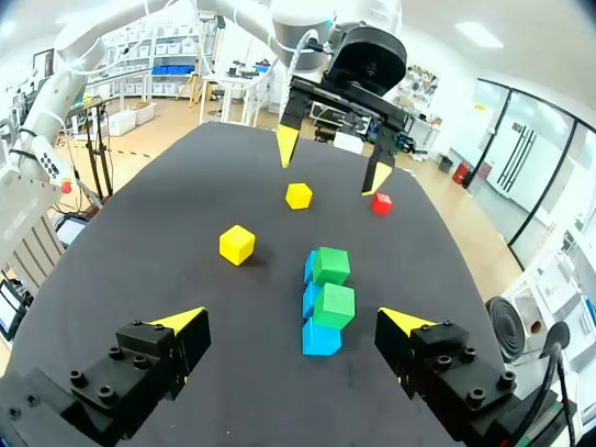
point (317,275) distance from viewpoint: 0.22 metres
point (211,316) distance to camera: 0.21 metres
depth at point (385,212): 0.44 metres
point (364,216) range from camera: 0.42 metres
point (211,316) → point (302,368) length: 0.10 metres
